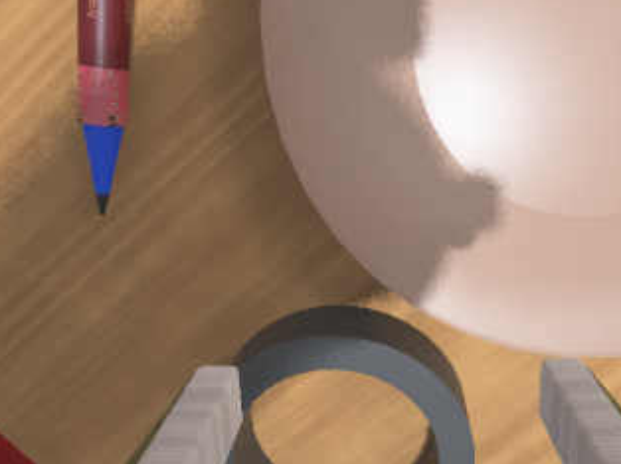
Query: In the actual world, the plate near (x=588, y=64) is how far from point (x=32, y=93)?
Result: 7.6 inches
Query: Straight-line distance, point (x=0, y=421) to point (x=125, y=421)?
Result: 2.1 inches
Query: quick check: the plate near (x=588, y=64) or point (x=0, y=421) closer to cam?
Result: the plate near (x=588, y=64)
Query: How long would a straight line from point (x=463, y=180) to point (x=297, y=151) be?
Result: 2.3 inches
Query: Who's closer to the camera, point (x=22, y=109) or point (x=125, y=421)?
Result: point (x=22, y=109)
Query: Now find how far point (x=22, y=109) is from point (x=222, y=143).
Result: 2.8 inches
